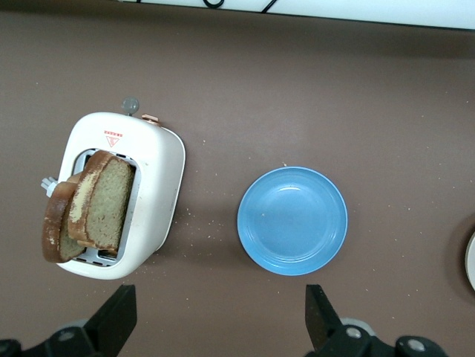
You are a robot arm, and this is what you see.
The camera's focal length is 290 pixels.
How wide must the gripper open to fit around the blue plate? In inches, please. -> approx. 7.8 in
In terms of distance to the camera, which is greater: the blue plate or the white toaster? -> the blue plate
